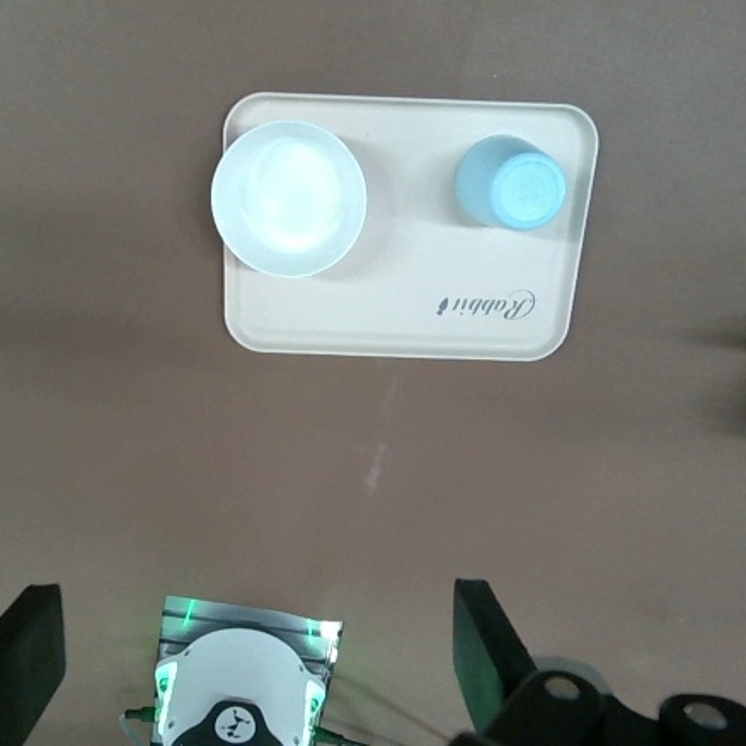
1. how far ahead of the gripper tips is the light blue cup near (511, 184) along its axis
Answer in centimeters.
32.2 centimeters
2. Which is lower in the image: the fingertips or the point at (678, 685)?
the point at (678, 685)
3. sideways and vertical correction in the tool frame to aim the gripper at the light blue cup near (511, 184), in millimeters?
159 millimeters right, then 149 millimeters up
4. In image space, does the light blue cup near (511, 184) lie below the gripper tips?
no
